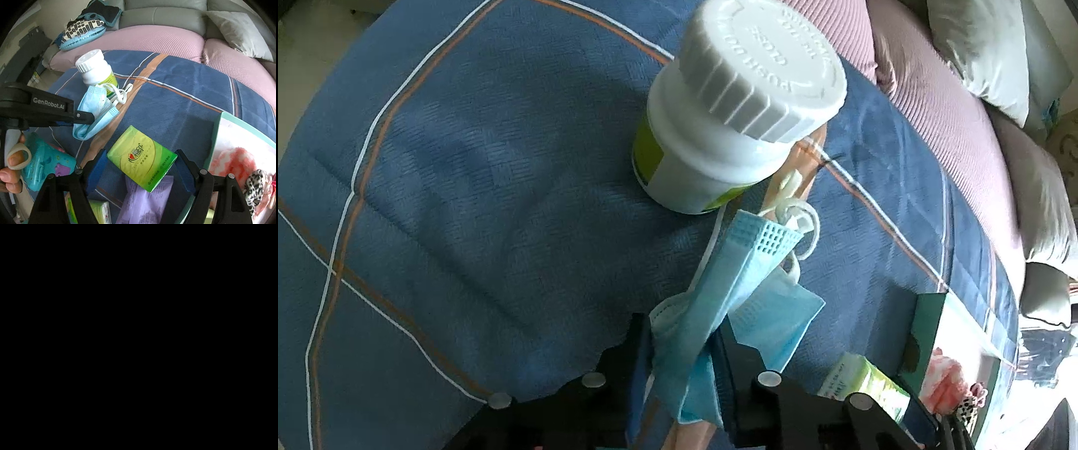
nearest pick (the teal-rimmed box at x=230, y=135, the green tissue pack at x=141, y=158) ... the green tissue pack
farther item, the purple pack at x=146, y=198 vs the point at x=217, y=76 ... the point at x=217, y=76
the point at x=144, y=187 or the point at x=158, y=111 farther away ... the point at x=158, y=111
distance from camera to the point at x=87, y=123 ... 13.7 cm
